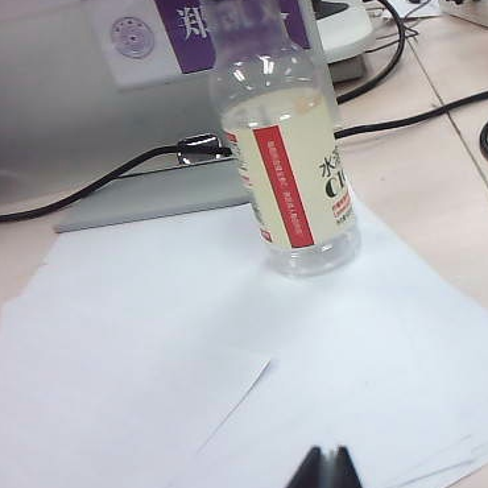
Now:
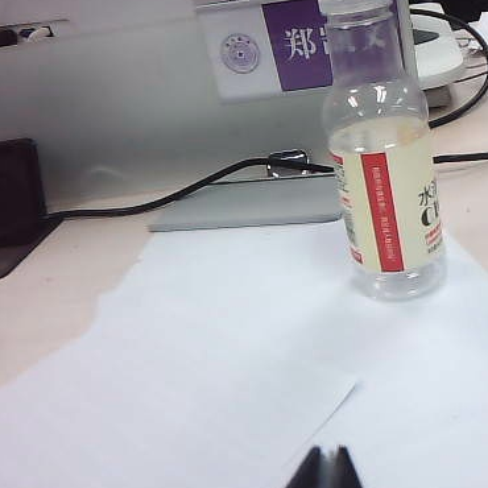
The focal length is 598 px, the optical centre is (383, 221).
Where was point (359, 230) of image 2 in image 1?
[263, 208]
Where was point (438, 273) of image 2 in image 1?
[352, 243]
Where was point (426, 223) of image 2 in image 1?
[331, 194]
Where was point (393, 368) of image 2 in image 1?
[307, 343]
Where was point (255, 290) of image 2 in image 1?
[167, 281]
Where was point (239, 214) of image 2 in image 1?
[149, 205]
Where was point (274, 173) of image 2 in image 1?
[186, 160]
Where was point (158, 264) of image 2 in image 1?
[65, 265]
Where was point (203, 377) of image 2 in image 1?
[113, 375]
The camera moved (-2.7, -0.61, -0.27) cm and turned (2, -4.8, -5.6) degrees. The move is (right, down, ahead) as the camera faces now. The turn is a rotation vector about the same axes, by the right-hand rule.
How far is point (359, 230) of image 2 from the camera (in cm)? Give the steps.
Same point in image 1: (263, 208)
Lens distortion: small
Corrected for the turn = (263, 208) rotated by (-2, 4.8, 5.6) degrees = (315, 220)
Shift in x = 315 − 359 = -44 px
Pixels from centre = 315 − 383 = -68 px
Depth = (focal length × move right − pixels from centre × move ahead) / shift = (598 × (-2.7) − (-68) × (-0.27)) / (-44) = (-1614.6 − 18.36) / (-44) = -1632.96 / (-44) = 37.1 cm
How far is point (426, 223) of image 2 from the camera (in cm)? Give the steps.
Same point in image 1: (331, 194)
Lens distortion: small
Corrected for the turn = (331, 194) rotated by (-2, 4.8, 5.6) degrees = (383, 212)
Shift in x = 383 − 426 = -43 px
Pixels from centre = 383 − 383 = 0 px
Depth = (focal length × move right − pixels from centre × move ahead) / shift = (598 × (-2.7) − 0 × (-0.27)) / (-43) = (-1614.6 − 0) / (-43) = -1614.6 / (-43) = 37.5 cm
